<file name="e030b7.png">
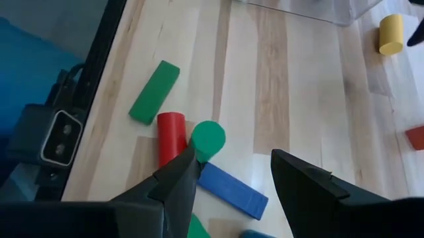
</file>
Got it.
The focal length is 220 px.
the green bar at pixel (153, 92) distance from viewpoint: 23.7 centimetres
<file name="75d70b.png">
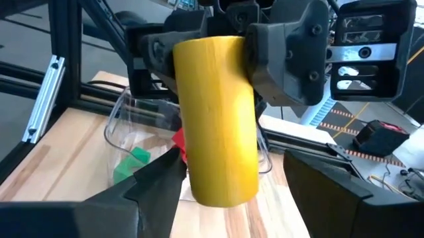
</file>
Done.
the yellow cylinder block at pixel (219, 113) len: 6.3 centimetres
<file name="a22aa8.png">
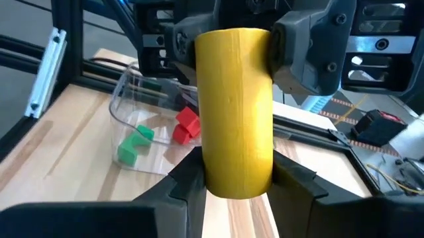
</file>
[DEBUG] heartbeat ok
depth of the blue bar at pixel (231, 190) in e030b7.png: 21.7 centimetres
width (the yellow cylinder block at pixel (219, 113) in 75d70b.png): 2.9 centimetres
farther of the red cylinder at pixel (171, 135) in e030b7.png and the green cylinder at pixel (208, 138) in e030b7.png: The red cylinder
